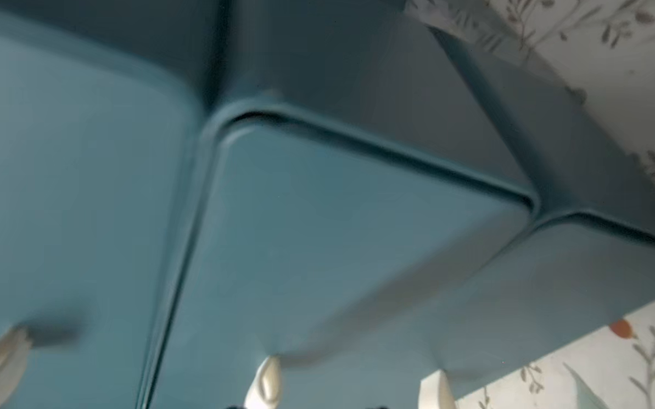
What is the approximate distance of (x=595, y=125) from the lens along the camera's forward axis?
150 mm

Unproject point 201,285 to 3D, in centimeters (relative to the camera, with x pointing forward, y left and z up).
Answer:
(8.6, 3.0, -1.8)

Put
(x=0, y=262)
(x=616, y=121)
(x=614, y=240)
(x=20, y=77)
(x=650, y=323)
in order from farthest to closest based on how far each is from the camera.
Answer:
(x=616, y=121)
(x=650, y=323)
(x=614, y=240)
(x=0, y=262)
(x=20, y=77)

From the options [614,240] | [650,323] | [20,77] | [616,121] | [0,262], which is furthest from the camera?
[616,121]

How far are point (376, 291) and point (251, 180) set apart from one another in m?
0.05

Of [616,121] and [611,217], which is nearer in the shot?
[611,217]

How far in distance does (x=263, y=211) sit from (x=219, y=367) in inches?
2.98

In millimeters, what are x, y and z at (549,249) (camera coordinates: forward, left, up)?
(95, -56, -11)

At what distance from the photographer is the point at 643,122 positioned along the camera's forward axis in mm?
141

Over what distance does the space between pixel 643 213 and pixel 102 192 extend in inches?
5.20

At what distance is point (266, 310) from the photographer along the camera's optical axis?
98mm

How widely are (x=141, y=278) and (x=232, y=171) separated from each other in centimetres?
4.0

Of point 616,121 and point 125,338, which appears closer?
point 125,338

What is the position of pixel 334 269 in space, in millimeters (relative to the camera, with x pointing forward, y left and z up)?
(89, -1, -15)

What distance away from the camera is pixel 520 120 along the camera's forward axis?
105 millimetres

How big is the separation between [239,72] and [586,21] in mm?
179

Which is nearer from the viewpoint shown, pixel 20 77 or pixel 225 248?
pixel 20 77

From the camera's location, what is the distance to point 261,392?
0.369 feet

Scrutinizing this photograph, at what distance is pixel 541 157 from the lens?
94 mm

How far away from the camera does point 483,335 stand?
0.422 feet

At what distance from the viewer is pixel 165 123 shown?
2.23 inches

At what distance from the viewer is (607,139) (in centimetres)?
14.3

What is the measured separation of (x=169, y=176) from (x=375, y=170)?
36 millimetres
